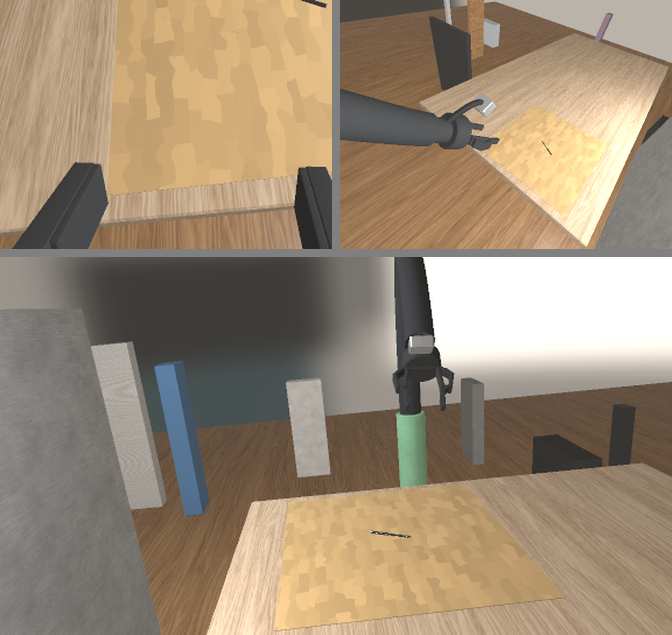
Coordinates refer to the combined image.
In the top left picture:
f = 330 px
estimated depth of point (x=135, y=204) (centimeters):
27
range to point (x=132, y=215) (centimeters):
26
depth excess of point (x=84, y=39) over point (x=244, y=119) (centimeters):
5
lens-to-point (x=148, y=107) distance (centimeters):
29
which farther point (x=292, y=198) or point (x=7, y=118):
point (x=7, y=118)
true distance point (x=7, y=118) to point (x=135, y=204) (centimeters):
13
